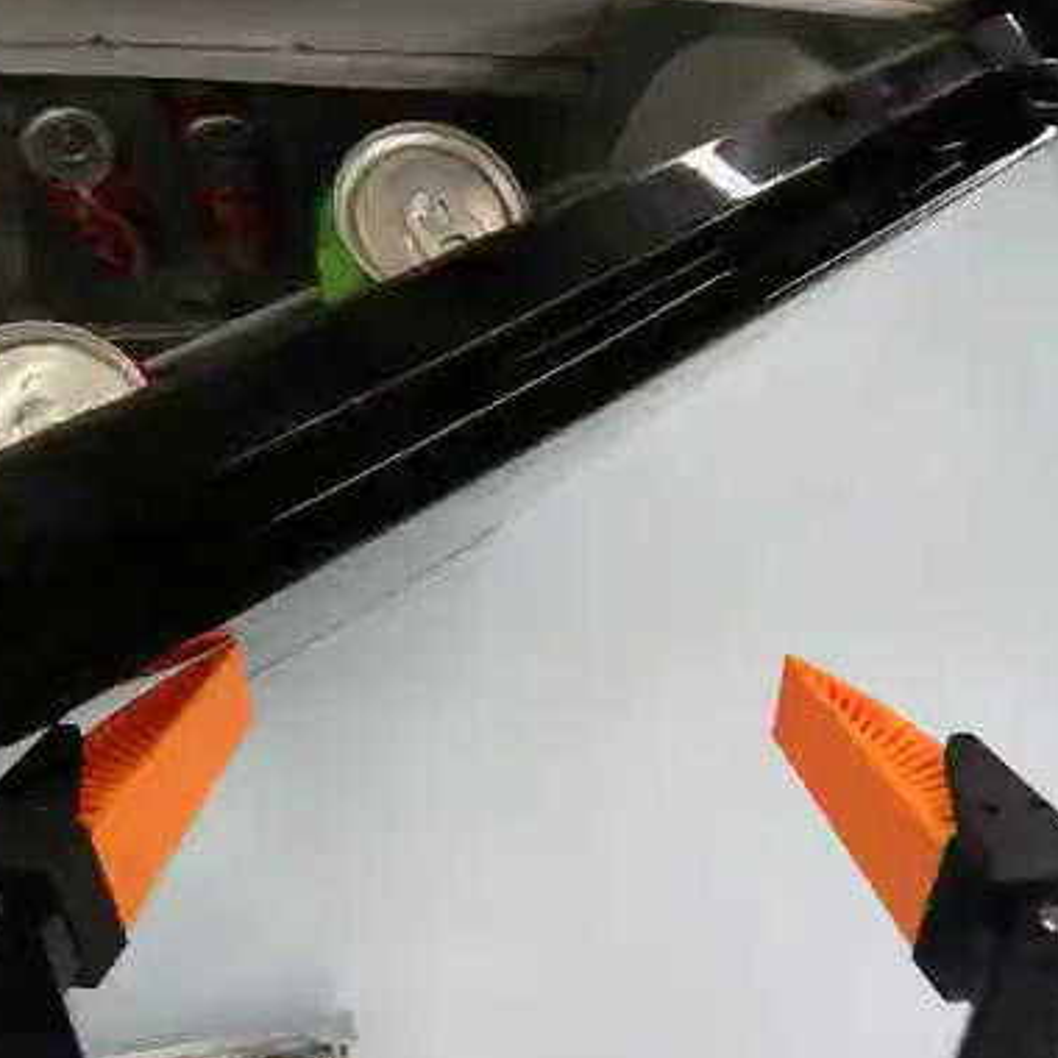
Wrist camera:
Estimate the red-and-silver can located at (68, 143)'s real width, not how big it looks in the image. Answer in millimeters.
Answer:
47 mm
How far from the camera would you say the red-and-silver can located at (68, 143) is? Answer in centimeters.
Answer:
39.0 cm
